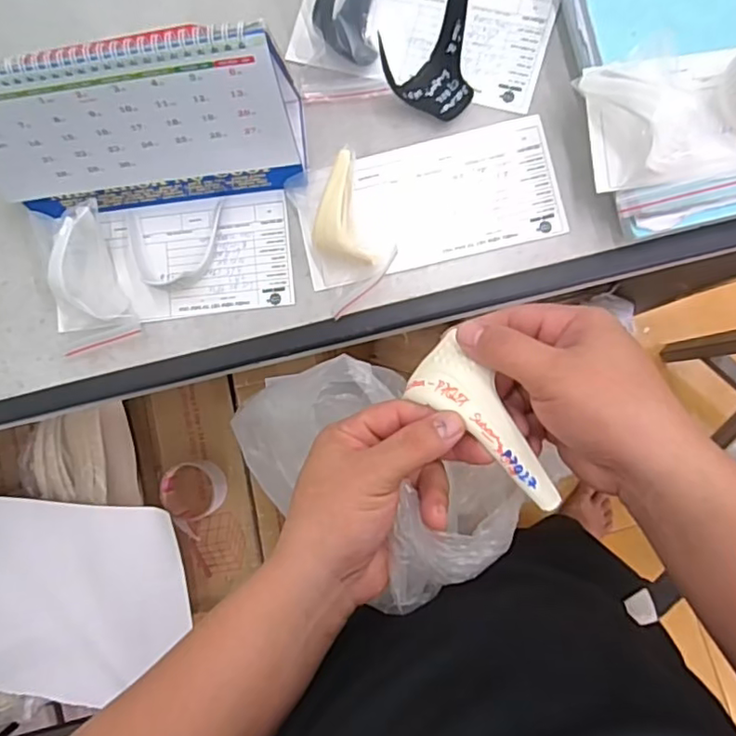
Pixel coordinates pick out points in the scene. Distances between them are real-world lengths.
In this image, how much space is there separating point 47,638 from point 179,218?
2.182 ft

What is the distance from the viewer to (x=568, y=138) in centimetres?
50.1

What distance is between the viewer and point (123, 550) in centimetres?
78.0

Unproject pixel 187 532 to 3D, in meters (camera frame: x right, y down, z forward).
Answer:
(-0.263, 0.238, 0.849)

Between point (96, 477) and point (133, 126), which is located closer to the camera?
point (133, 126)

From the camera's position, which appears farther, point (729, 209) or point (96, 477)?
point (96, 477)

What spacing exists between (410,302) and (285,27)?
0.860 ft

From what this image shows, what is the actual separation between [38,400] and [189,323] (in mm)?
153

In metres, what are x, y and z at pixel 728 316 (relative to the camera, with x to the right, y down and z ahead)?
(0.676, -0.097, 1.196)

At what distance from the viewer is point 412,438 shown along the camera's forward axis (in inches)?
12.44

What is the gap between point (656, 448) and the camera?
28.3 centimetres

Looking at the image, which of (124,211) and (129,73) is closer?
(129,73)

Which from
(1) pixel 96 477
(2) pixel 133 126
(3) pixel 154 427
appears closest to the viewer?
(2) pixel 133 126

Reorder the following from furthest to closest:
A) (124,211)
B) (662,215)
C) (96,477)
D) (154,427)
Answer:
(154,427)
(96,477)
(124,211)
(662,215)

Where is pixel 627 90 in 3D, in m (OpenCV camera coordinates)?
(0.174, -0.188, 0.423)

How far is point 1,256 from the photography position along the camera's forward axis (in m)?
0.519

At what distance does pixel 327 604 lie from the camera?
1.009ft

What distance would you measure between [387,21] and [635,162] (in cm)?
23.4

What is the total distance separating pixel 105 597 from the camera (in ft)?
2.608

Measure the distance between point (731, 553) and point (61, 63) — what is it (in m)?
0.446

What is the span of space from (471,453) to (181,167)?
0.319 m

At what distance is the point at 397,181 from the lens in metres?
0.506

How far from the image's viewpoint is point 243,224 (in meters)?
0.509
